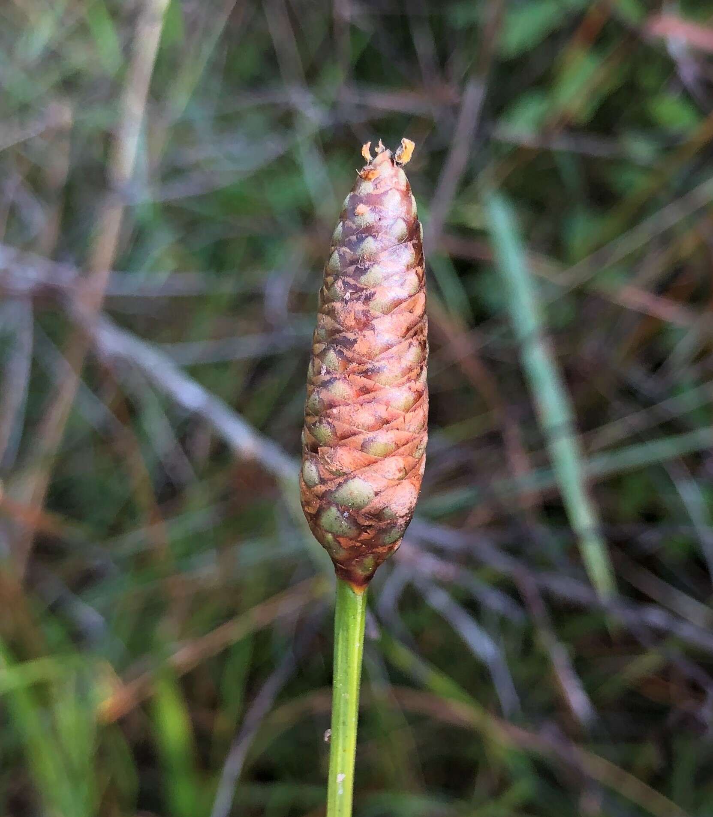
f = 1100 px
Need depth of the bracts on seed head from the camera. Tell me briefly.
From the viewpoint of this photo, the bracts on seed head is 6.8 centimeters away.
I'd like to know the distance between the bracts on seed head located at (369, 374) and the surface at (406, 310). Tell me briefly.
The bracts on seed head located at (369, 374) and the surface at (406, 310) are 0.5 centimeters apart.
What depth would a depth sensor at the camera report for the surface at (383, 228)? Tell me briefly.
From the lens, the surface at (383, 228) is about 6.7 centimeters away.
